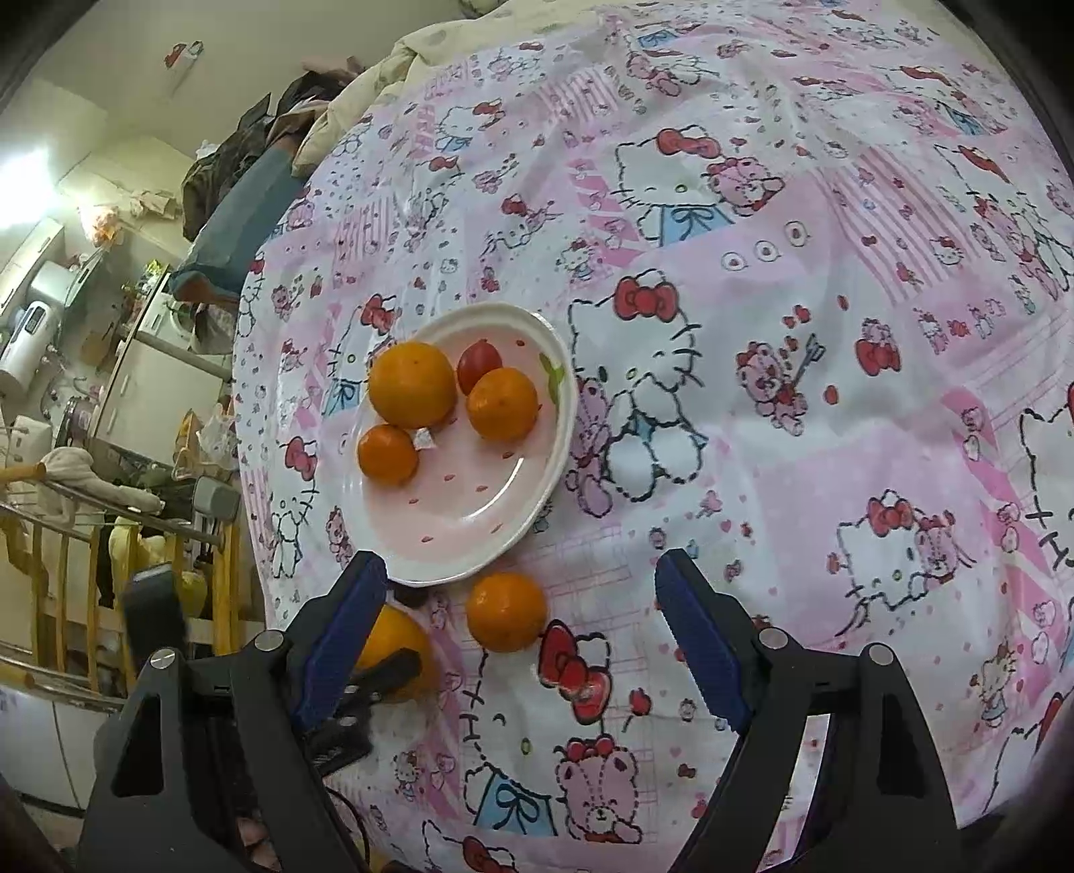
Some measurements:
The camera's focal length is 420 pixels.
(1) Any idea how wide the small orange is (cm)? Digits only.
Solution: 4.3
